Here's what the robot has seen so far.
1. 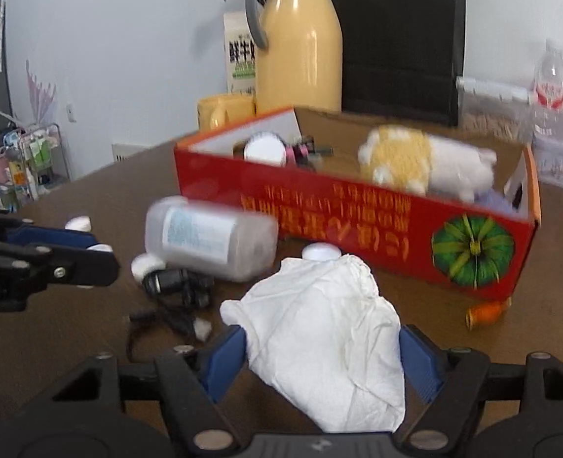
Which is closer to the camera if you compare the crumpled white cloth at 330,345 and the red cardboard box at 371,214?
The crumpled white cloth
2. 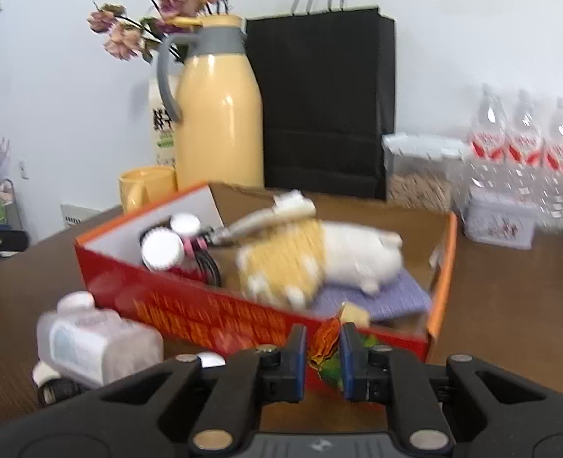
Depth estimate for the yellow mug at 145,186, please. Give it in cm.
52.4cm
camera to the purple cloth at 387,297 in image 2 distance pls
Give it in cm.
28.5cm
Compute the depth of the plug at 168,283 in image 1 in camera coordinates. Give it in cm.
25.6cm
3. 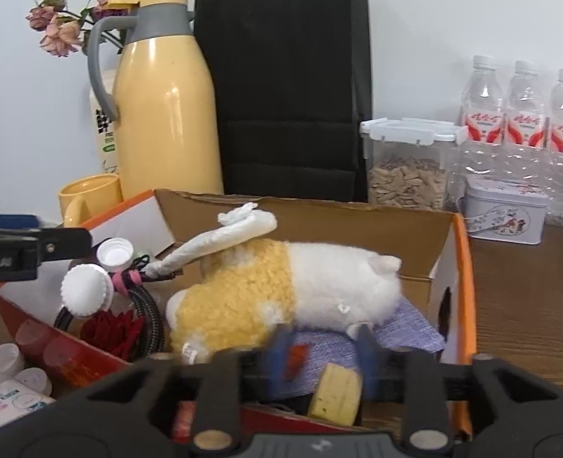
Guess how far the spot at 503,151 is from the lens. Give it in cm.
42.1cm
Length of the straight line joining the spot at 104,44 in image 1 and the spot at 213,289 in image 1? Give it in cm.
131.3cm
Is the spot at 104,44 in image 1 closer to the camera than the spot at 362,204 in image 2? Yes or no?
No
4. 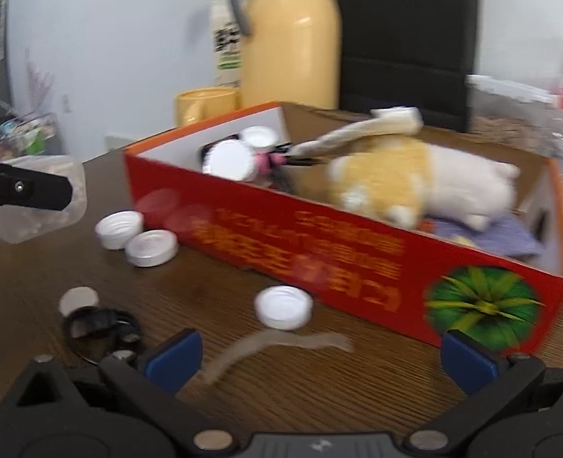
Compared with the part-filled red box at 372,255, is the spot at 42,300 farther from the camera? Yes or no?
Yes
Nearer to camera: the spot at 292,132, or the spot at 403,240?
The spot at 403,240
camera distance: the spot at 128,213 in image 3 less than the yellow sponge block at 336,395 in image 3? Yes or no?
No
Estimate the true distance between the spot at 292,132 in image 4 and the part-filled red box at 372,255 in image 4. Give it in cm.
30.0cm
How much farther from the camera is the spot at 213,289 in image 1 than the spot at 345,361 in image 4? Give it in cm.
7.9cm
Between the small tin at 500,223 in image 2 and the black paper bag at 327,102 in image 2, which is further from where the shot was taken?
The black paper bag
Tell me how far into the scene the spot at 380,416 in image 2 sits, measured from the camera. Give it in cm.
21.3cm
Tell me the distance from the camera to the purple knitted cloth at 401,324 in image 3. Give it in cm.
21.3cm
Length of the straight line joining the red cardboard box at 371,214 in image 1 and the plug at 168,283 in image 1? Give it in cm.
15.6cm
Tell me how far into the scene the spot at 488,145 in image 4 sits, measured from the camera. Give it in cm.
31.6cm
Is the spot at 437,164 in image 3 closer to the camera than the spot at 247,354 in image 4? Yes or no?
No
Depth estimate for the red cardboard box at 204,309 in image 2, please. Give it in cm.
25.3cm
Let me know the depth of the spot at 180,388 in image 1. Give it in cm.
7.5cm
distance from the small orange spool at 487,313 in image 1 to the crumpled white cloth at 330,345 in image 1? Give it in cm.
14.7cm
